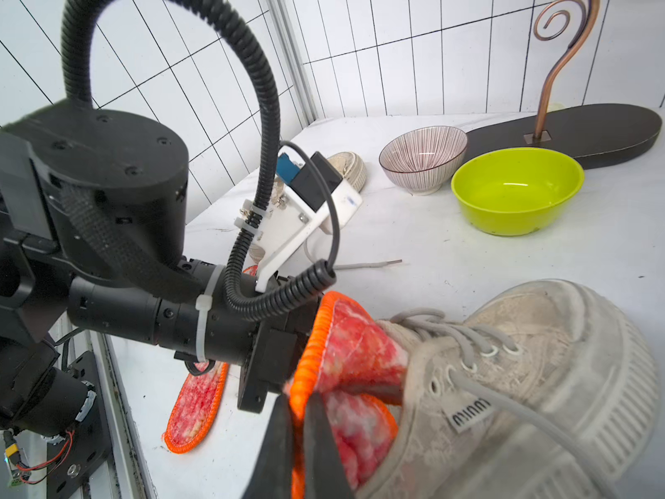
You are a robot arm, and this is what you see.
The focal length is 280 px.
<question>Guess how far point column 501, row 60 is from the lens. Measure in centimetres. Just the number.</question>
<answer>49.6</answer>
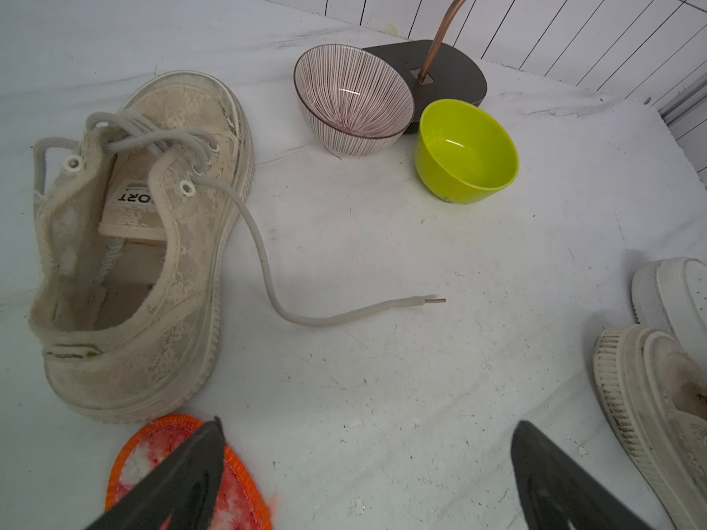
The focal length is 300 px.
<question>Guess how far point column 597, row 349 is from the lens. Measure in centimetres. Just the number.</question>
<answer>28.1</answer>
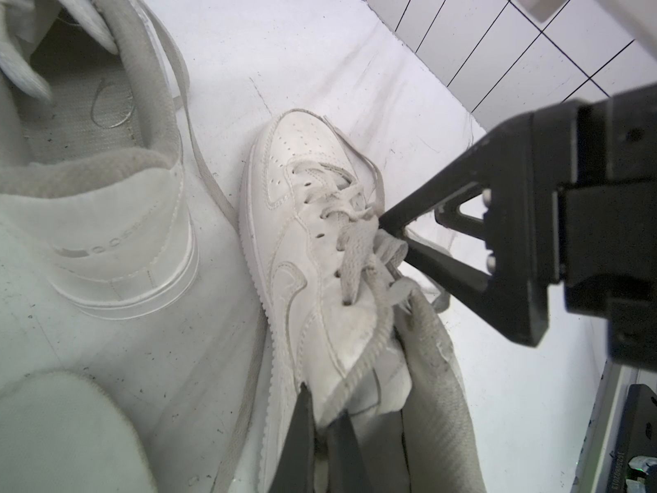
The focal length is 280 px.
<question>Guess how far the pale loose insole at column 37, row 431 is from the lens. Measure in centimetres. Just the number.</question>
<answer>12.6</answer>
